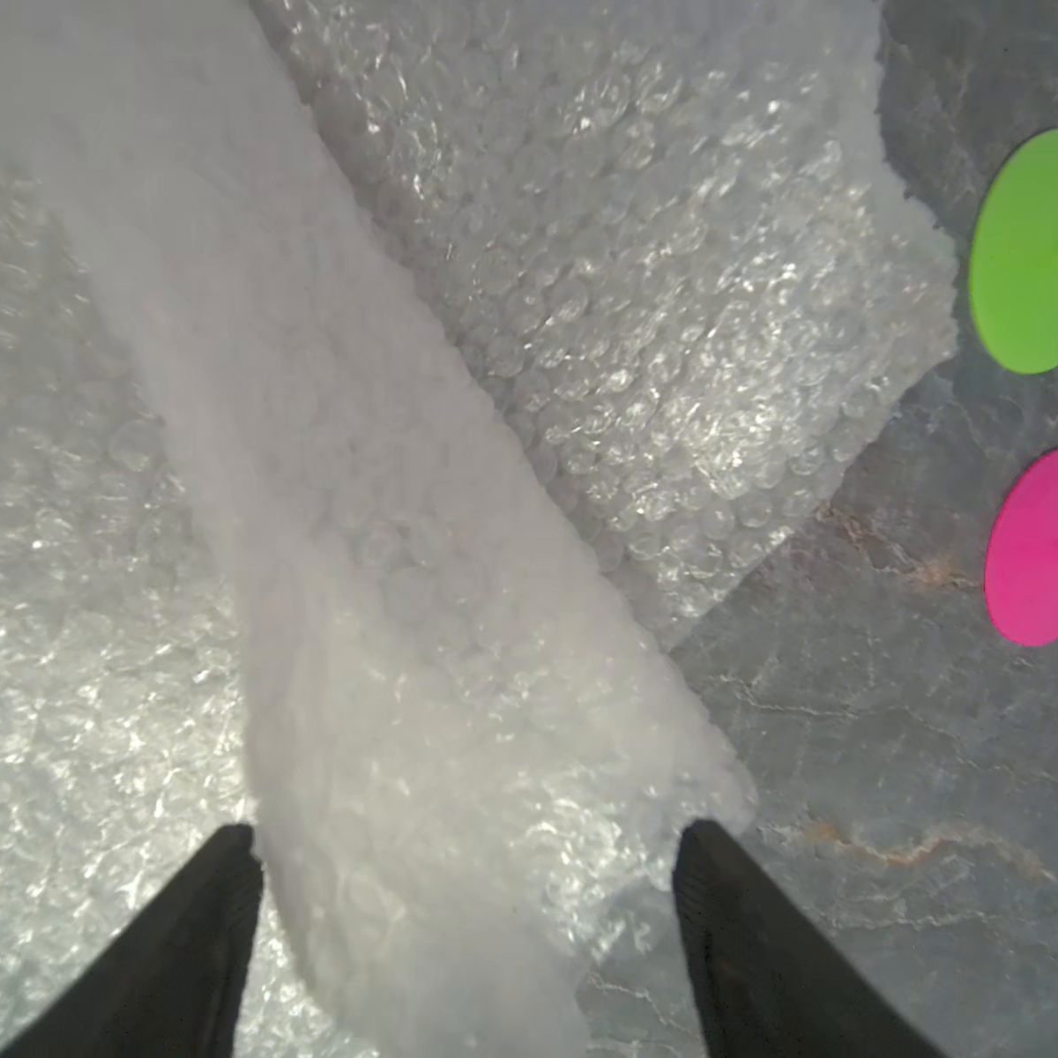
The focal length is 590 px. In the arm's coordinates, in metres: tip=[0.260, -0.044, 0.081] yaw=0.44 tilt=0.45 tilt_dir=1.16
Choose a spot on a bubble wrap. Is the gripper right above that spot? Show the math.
Bubble wrap: at (624, 182)
Going straight down, the gripper lands at: (369, 688)
Gap right in the picture ≈ 0.063 m
Gap up in the picture ≈ 0.116 m
Picture right, in the arm's axes = (cos(yaw), sin(yaw)) = (cos(0.44), sin(0.44)) = (0.905, 0.426)
Picture up, in the arm's axes = (-sin(yaw), cos(yaw)) = (-0.426, 0.905)
Move = gap right × picture right + gap up × picture up = 0.063 × (0.905, 0.426) + 0.116 × (-0.426, 0.905) = (0.008, 0.132) m
Target = tip + move = (0.260, -0.044) + (0.008, 0.132) = (0.268, 0.088) m
Length of the move = √(0.008² + 0.132²) = 0.132 m
Lined up (within 0.02 m)? 0.132 ≥ 0.02, so no
